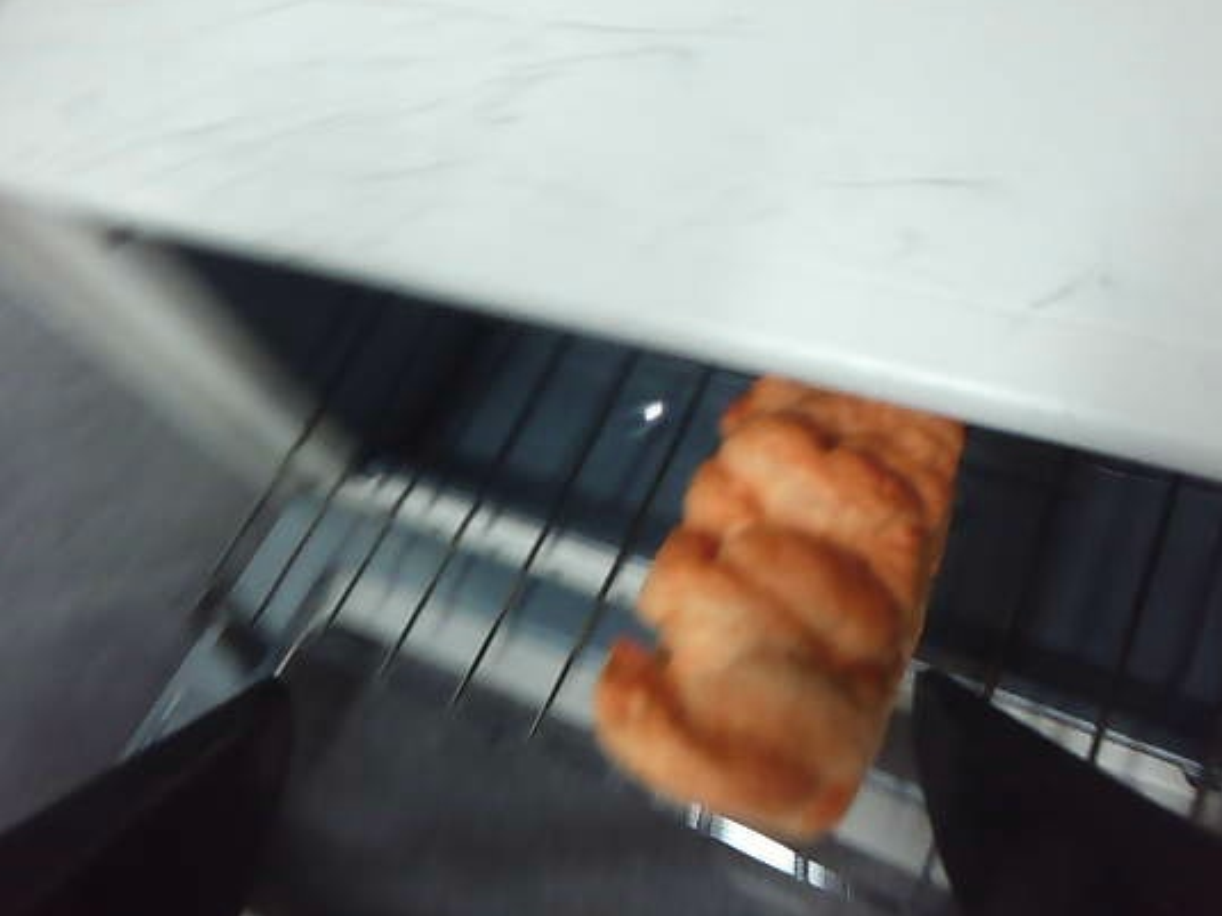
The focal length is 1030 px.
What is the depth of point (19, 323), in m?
0.516
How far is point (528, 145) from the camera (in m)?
0.160
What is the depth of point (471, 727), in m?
0.338
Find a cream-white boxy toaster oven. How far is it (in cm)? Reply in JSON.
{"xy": [441, 213], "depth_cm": 15.9}
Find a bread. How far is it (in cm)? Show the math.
Pixel: (782, 599)
Edge pixels: (659, 554), (912, 646)
Span in pixels = √((912 - 659)² + (646 - 554)²) = 269 px
Real span ≈ 5.3 cm
Distance = focal length · real span / span in pixels = 1030 · 5.3 / 269 = 20.3 cm
